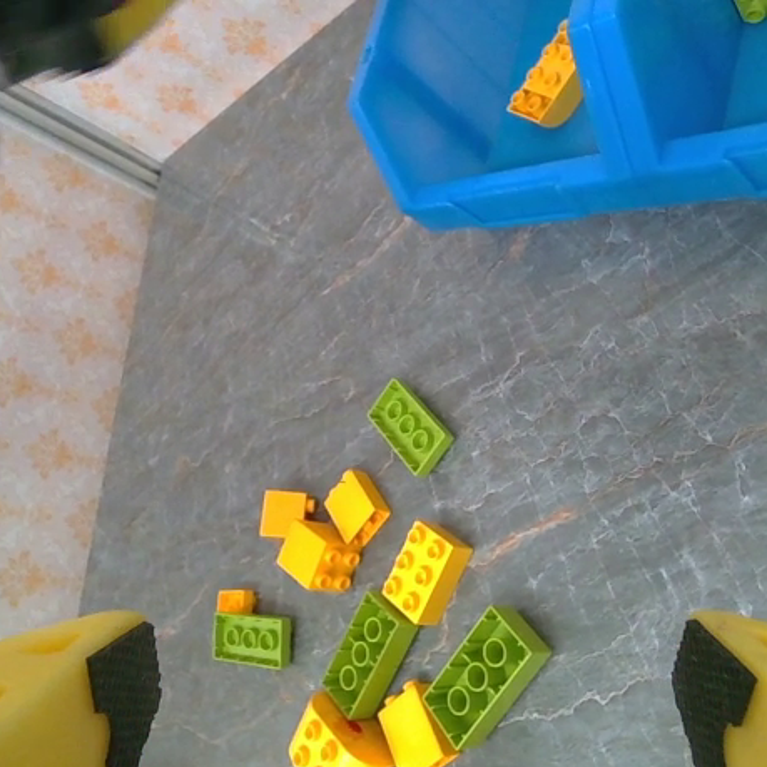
Question: For my lab report, what is the width of the green lego @ (500, 655)? Answer in a sentence.
Answer: That'd be about 3.6 cm.

Question: Work out how long the green lego @ (500, 655) is. Answer in a sentence.
Answer: I'd say 6.7 cm.

Question: What is the direct line distance between the orange lego @ (341, 756) and the green brick @ (378, 639)? Tell me briefly.
Answer: Straight line: 6.0 cm.

Question: Longest visible extent of the green brick @ (378, 639)? Tell me briefly.
Answer: 6.7 cm.

